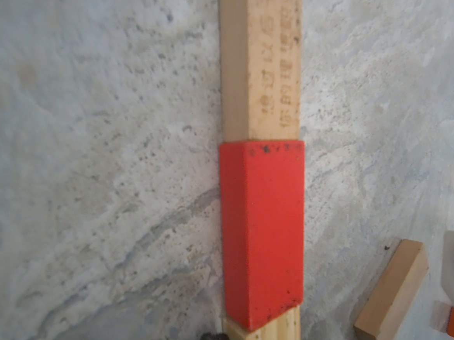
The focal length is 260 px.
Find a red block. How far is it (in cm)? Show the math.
Pixel: (260, 165)
Endpoints: (261, 141), (266, 323)
Apparent size = √((266 − 261)² + (323 − 141)²) = 182 px
Physical size ≈ 5.8 cm
Distance = focal length × physical size ÷ apparent size = 260 × 5.8 ÷ 182 = 8.3 cm
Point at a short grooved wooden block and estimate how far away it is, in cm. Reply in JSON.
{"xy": [382, 315], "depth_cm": 15.4}
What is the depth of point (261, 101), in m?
0.079
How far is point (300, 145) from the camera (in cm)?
9.1
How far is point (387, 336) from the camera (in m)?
0.157
